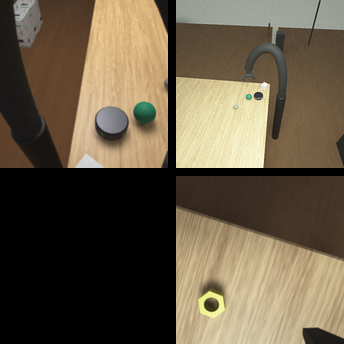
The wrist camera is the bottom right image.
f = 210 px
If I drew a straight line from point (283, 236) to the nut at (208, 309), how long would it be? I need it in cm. 77.7cm
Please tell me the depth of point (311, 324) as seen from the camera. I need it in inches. Roughly 7.3in.
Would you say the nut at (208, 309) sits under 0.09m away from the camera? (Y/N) N
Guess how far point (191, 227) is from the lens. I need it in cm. Its depth is about 16.7cm.
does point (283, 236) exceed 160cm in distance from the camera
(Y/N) N
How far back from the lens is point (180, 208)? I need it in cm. 16.6cm.
